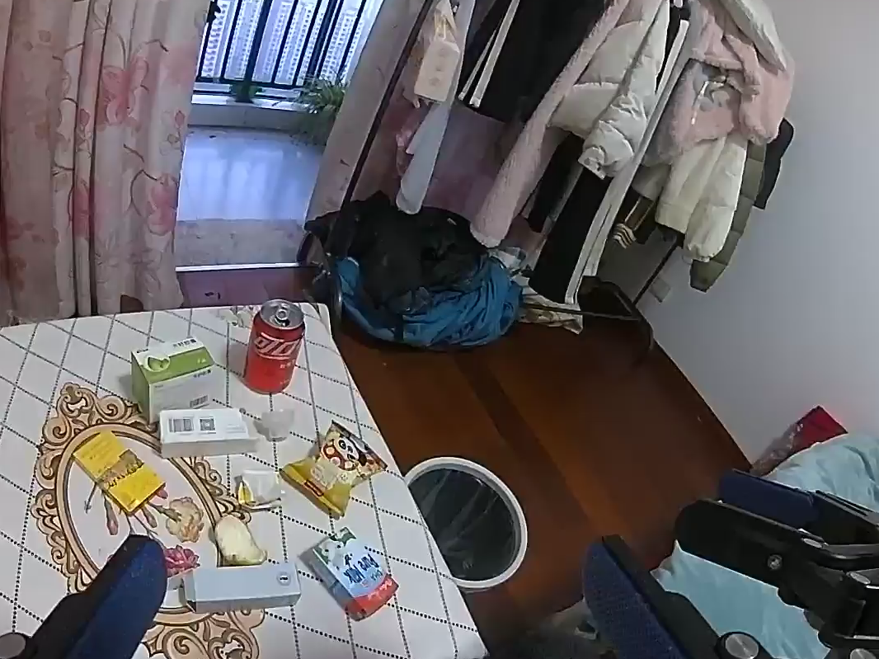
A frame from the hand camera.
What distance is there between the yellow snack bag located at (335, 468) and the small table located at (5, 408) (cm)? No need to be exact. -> 41 cm.
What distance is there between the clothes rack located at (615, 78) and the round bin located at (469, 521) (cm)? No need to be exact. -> 104 cm.
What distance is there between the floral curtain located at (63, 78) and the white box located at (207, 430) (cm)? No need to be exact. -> 81 cm.
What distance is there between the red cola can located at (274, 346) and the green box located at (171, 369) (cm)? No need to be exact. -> 13 cm.
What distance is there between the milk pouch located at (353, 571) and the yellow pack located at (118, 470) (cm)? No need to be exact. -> 27 cm.
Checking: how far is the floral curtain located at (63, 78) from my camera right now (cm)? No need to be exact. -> 72 cm.
